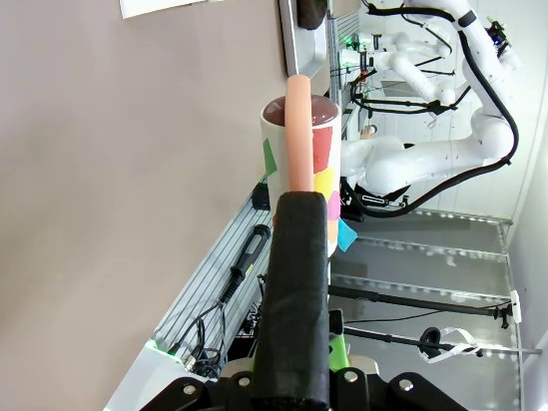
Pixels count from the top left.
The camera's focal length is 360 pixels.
(1) What's the distance to pixel (113, 314) from the camera position? No need to be exact.
Solution: approx. 0.34 m
(2) How far is pixel (461, 132) located from pixel (418, 276)? No need to be exact.
Solution: approx. 1.67 m
(3) What's the distance from my viewpoint to pixel (461, 132)? No need to be exact.
Solution: approx. 3.62 m
(4) Distance between pixel (160, 116) and pixel (278, 74) please
No need to be exact.
Solution: approx. 0.39 m
(5) Tell me the distance from the camera to pixel (412, 136). No need to be exact.
Solution: approx. 3.87 m
(6) Camera-to-pixel (278, 74) range? No need to be exact.
Solution: approx. 0.70 m
